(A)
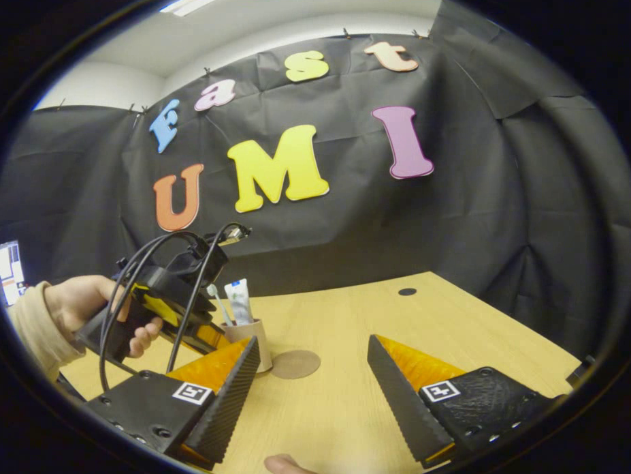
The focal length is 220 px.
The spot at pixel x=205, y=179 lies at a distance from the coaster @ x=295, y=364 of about 831 mm.
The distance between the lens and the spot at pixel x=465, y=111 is 557 mm.
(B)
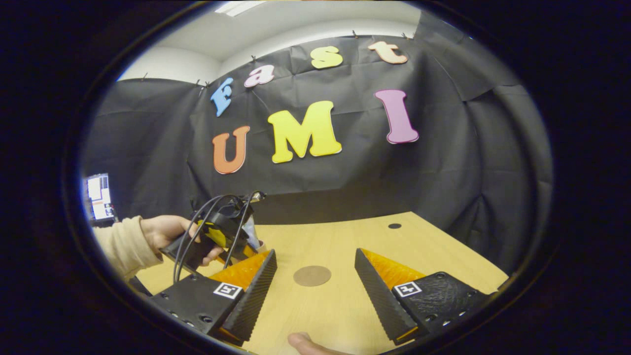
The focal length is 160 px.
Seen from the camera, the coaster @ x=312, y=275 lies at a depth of 333 mm.
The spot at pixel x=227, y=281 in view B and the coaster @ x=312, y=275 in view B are 321 mm apart.
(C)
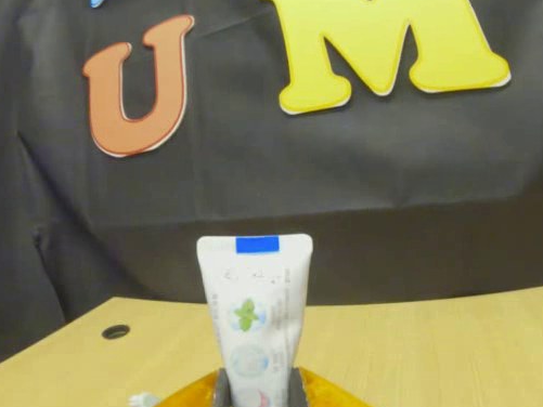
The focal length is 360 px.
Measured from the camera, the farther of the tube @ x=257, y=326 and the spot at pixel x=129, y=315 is the spot at pixel x=129, y=315.
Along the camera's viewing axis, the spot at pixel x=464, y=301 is 459 mm out.
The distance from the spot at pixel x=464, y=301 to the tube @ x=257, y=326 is 474 mm.
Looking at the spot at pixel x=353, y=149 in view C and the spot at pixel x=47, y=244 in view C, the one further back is the spot at pixel x=47, y=244 in view C.
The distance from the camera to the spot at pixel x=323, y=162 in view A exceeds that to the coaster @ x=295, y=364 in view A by 388 mm.
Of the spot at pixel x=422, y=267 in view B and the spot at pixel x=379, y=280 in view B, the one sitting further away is the spot at pixel x=422, y=267 in view B.
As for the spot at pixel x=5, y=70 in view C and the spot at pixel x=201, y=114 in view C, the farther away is the spot at pixel x=5, y=70 in view C.
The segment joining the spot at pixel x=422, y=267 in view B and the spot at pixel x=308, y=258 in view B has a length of 323 mm.
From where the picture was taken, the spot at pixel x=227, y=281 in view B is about 76 mm away.
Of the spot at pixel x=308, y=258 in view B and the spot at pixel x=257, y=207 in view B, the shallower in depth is the spot at pixel x=308, y=258 in view B.
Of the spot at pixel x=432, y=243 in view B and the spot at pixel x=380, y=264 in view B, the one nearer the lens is the spot at pixel x=380, y=264 in view B.
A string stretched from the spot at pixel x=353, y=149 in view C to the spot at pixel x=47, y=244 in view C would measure 805 mm.
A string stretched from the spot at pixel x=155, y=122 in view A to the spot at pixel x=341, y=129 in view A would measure 1168 mm.
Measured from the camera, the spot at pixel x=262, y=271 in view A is 758 mm away.
